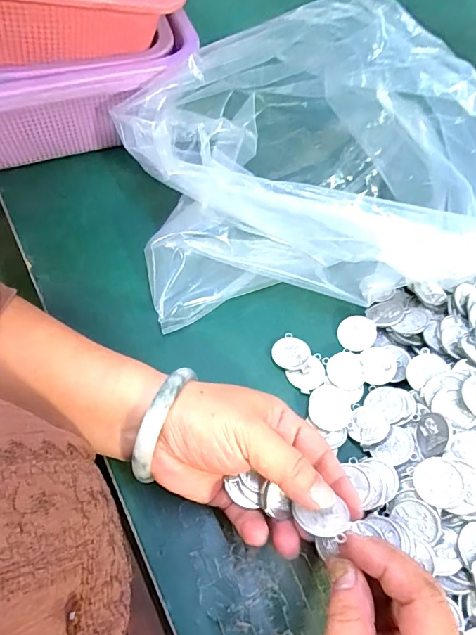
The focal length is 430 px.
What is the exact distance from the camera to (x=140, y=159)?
34.9 cm

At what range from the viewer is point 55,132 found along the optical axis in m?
0.375

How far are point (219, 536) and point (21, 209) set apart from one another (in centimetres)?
31.7

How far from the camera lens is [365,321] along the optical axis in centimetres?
34.6

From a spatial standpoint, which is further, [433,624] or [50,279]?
[50,279]

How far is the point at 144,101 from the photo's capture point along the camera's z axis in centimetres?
36.0

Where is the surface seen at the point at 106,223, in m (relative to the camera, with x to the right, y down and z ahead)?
(-0.115, -0.081, 0.383)

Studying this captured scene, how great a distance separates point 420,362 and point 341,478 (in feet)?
0.389

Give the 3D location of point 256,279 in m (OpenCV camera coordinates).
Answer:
(0.016, -0.030, 0.357)

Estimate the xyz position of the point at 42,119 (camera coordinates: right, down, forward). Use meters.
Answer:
(-0.155, -0.156, 0.350)

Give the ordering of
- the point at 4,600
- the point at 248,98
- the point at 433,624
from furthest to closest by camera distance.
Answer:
the point at 248,98 → the point at 433,624 → the point at 4,600

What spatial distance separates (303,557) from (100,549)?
5.35 inches

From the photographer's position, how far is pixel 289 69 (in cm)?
40.6

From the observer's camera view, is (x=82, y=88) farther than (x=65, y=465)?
Yes

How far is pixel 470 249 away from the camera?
11.78 inches

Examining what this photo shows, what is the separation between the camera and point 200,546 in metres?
0.262

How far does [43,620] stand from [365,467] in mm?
209

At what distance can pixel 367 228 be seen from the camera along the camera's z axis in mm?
304

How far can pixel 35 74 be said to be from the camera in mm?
336

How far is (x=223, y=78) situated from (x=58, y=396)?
11.57 inches

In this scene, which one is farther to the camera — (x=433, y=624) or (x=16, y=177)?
(x=16, y=177)

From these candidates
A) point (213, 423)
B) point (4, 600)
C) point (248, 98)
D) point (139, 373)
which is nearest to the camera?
point (4, 600)

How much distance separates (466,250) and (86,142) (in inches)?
13.23
